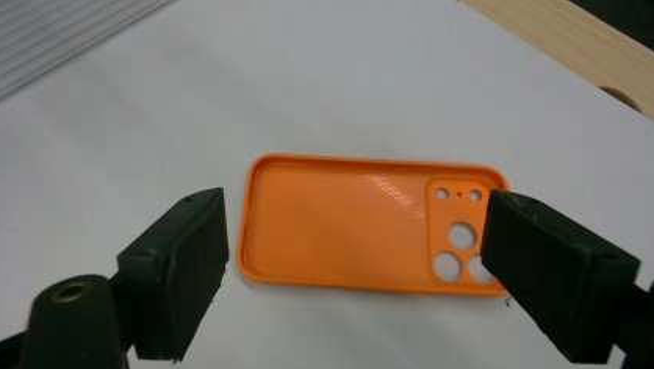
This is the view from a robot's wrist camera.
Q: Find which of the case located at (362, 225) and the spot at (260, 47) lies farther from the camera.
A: spot at (260, 47)
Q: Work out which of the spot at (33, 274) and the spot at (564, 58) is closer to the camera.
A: spot at (33, 274)
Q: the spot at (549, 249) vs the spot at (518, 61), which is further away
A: spot at (518, 61)
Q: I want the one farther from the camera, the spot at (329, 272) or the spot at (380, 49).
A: spot at (380, 49)
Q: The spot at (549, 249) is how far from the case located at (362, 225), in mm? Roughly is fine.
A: 131
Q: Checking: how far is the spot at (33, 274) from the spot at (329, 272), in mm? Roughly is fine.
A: 160
